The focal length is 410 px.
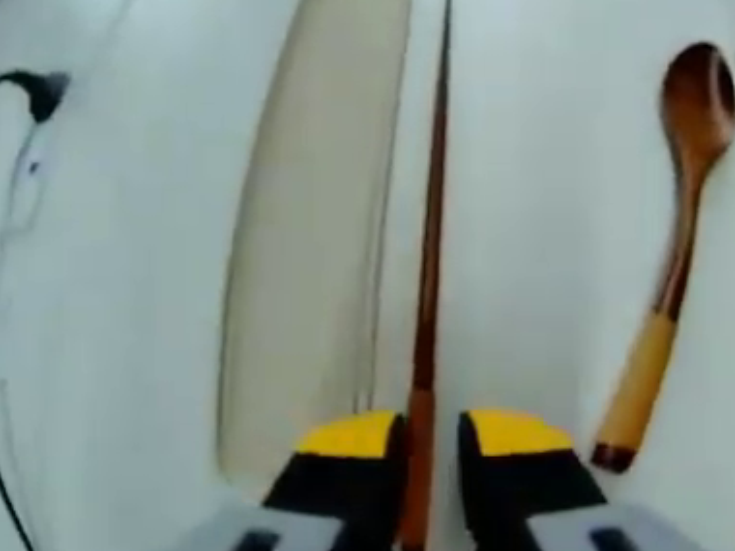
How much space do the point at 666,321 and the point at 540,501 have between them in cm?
8.1

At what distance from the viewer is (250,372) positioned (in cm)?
14.0

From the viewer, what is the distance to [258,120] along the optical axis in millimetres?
159

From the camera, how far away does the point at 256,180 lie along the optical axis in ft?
0.501

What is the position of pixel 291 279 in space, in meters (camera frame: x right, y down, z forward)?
(-0.027, 0.002, 0.143)

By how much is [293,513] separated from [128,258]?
138mm

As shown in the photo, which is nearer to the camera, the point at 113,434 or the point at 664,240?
the point at 664,240

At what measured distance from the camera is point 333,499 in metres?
0.078

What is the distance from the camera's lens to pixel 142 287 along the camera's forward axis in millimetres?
156

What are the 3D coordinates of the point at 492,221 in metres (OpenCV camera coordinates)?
(0.043, -0.018, 0.133)

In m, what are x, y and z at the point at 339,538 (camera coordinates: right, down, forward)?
(-0.007, 0.050, 0.066)

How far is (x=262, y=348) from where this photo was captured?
14.0cm

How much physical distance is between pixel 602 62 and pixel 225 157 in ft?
0.551

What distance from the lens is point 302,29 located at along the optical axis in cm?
16.4

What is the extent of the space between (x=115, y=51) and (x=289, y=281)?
0.682 ft

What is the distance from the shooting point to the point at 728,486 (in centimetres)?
9.5

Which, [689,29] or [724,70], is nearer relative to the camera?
[724,70]

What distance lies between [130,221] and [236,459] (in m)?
0.112

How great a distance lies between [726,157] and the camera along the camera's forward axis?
0.117m

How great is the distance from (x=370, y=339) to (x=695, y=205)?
0.425 feet
